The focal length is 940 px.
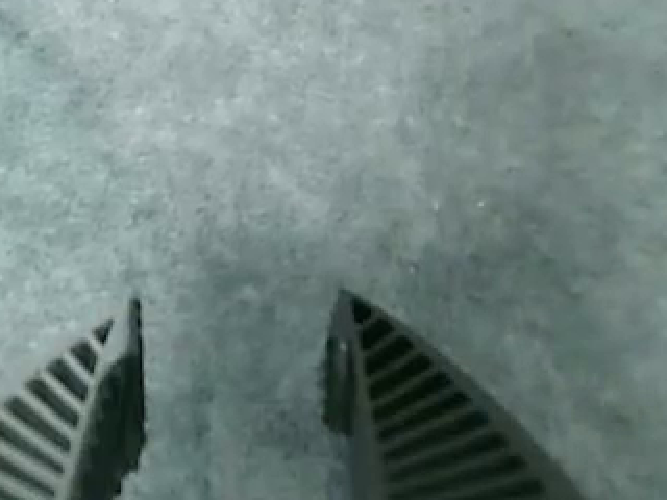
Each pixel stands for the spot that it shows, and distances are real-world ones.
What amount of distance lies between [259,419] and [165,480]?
0.017 meters

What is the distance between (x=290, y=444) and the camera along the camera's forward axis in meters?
0.147

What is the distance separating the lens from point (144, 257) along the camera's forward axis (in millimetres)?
151

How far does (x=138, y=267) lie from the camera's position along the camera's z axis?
5.93 inches

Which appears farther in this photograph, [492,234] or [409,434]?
[492,234]

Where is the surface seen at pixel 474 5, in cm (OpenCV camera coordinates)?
(2.4, -4.2, 16.1)

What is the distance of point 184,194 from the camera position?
0.153 m

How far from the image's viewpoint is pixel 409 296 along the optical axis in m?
0.152

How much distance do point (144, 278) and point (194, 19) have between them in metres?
0.046

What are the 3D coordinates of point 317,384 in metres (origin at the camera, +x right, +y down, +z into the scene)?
(-0.003, 0.021, 0.147)

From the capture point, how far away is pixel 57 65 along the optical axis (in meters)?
0.157

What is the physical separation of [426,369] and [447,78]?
68 mm

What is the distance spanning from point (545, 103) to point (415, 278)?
1.43 inches

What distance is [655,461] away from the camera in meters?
0.148

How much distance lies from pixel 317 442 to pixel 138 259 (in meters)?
0.040

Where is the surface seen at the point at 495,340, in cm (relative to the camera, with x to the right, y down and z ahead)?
(2.5, 1.4, 15.1)

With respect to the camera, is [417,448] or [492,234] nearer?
[417,448]

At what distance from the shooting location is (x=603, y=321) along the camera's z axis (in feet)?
0.499

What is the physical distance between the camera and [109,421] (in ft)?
0.357

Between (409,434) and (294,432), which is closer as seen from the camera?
(409,434)
